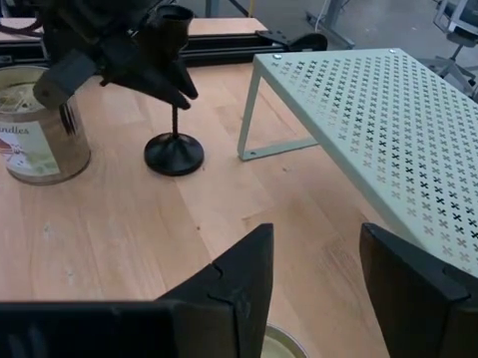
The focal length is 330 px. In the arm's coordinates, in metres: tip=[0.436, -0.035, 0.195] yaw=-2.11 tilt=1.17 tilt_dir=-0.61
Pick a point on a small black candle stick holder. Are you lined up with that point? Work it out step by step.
Small black candle stick holder: pixel (175, 153)
Going straight down, the gripper lands at: (271, 349)
Error right in the image: about -0.108 m
Error up in the image: about 0.222 m
Image right, in the arm's axes = (cos(yaw), sin(yaw)) = (cos(-2.11), sin(-2.11)) = (-0.513, -0.858)
Image up, in the arm's axes = (-sin(yaw), cos(yaw)) = (0.858, -0.513)
Move = error right * image right + error up * image up = -0.108 * (-0.513, -0.858) + 0.222 * (0.858, -0.513) = (0.246, -0.021) m
Goal = tip + move = (0.436, -0.035) + (0.246, -0.021) = (0.682, -0.056) m
Length of the move = sqrt(0.246^2 + (-0.021)^2) = 0.247 m
Lined up (within 0.02 m)? 0.247 >= 0.02, so no
